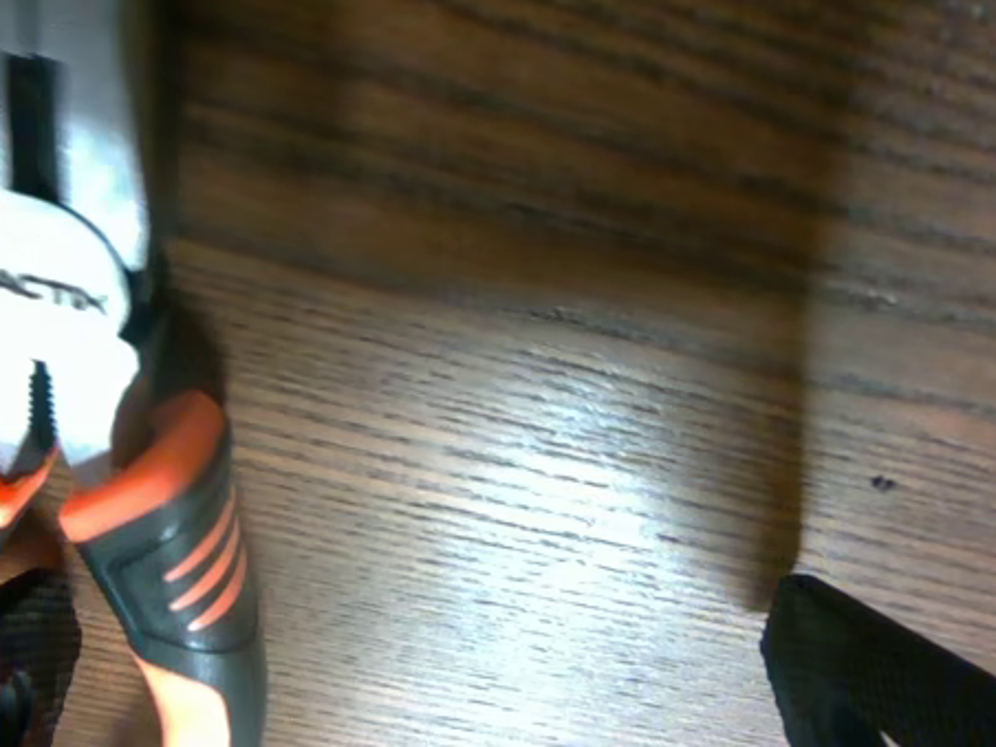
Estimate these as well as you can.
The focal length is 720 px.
Estimate depth: the pliers near 56,380.
1: 6.8 centimeters
2: 4.5 centimeters
=> 1
So is the pliers near 56,380 left of the fingers, or right of them?
1: right
2: left
=> 2
What vertical correction in the tool frame aligns the tool tip with the pliers near 56,380?
1: 4.0 centimeters down
2: 4.0 centimeters up
=> 2
